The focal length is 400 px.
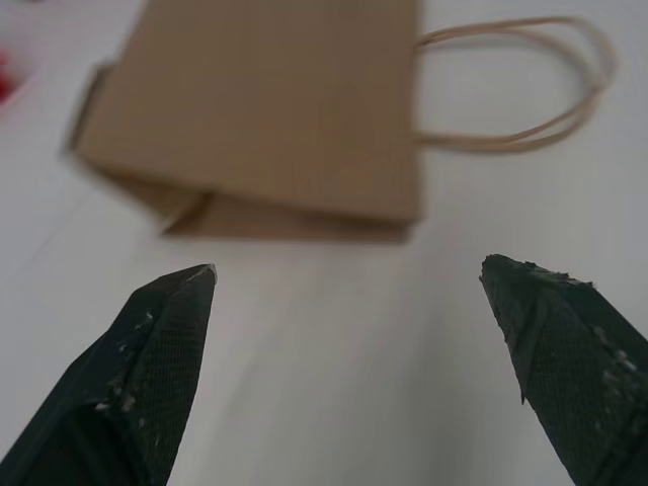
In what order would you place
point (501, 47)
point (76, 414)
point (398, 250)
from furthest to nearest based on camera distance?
point (501, 47) > point (398, 250) > point (76, 414)

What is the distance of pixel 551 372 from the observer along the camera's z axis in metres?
0.07

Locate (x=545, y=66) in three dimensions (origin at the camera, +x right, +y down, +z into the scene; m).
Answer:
(0.121, -0.097, 0.215)

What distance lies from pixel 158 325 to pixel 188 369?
0.02 m

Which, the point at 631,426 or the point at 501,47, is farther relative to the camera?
the point at 501,47

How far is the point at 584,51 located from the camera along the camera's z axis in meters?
0.21

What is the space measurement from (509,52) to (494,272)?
0.612ft

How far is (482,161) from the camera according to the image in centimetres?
19.8

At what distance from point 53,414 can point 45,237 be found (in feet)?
0.86

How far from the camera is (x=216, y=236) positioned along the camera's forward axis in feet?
0.72

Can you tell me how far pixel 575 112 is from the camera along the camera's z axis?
0.20 meters

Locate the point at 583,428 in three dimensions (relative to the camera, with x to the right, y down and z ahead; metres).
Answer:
(0.043, 0.031, 0.065)

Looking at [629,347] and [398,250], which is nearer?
[629,347]

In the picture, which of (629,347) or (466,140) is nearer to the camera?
(629,347)

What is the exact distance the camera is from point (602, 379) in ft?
0.20

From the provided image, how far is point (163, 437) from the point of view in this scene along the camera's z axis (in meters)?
0.07

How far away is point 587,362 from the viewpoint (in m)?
0.06

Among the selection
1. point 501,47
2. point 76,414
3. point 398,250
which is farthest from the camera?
point 501,47

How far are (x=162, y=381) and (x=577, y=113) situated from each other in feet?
0.72

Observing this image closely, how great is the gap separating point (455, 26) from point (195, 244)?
7.99 inches

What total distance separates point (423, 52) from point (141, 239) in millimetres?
206

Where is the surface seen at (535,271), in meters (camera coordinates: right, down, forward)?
(0.044, 0.006, 0.083)

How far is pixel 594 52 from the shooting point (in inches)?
8.25
